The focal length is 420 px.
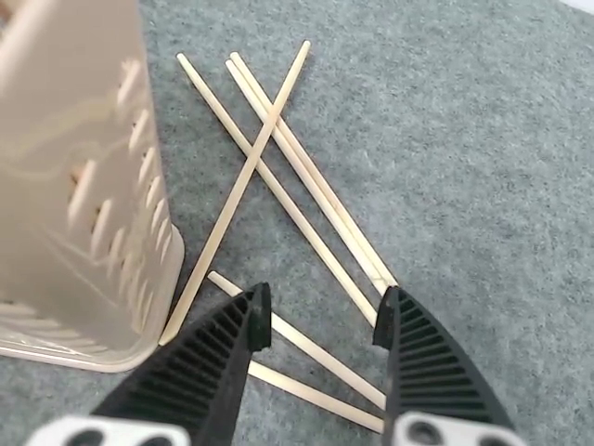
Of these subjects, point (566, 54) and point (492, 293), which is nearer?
point (492, 293)

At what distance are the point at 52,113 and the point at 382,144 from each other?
0.717 feet

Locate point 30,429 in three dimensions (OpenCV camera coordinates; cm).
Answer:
(-11.3, 8.4, 17.0)

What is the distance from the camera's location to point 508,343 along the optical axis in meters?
0.220

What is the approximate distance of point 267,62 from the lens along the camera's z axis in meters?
0.277

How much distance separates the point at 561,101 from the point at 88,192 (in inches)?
13.04

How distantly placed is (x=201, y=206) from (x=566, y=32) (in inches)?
13.21

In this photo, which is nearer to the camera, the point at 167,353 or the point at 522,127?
the point at 167,353

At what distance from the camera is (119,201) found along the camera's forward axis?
105 mm

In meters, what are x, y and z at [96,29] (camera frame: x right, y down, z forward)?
(-0.037, -0.034, 0.074)

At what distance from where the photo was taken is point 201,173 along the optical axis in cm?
23.3

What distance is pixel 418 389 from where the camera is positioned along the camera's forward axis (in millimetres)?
91

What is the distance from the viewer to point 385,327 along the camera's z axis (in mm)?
129

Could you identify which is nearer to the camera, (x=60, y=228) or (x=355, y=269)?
(x=60, y=228)

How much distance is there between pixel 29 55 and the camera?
0.060 m

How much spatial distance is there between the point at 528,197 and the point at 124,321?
24.0 centimetres

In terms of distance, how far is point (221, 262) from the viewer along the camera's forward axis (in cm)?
21.0

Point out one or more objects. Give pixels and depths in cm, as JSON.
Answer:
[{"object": "basket wall", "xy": [65, 186], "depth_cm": 7.8}]
